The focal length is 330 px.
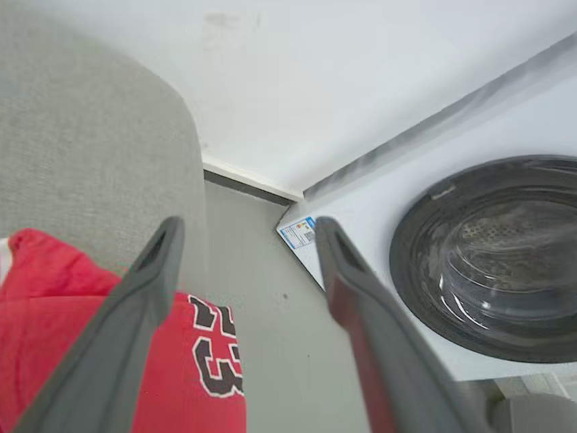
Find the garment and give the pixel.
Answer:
(51, 326)

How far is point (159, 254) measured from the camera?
0.285 feet

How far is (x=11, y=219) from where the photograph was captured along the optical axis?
0.175 metres

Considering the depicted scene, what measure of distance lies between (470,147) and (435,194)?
10.8cm

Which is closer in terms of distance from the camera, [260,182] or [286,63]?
[286,63]

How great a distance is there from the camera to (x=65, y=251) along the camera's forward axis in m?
0.177

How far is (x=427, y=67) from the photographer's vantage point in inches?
25.62

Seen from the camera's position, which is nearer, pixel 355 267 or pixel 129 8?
pixel 355 267

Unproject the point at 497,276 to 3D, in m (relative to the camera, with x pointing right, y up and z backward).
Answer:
(0.453, -0.129, -0.780)

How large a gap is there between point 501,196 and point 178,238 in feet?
2.422

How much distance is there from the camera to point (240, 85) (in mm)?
616

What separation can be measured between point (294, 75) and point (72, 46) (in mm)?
426

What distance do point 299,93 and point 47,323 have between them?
23.94 inches

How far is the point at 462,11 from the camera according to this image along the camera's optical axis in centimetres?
55.5

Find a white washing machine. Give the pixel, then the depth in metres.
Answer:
[525, 258], 0.740 metres

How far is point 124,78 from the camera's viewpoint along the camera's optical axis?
290mm

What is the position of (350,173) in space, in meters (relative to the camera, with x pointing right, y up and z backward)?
(0.153, 0.110, -0.859)

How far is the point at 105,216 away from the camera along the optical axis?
22.3 cm

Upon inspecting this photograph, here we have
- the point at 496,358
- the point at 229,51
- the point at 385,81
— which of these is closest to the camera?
the point at 229,51
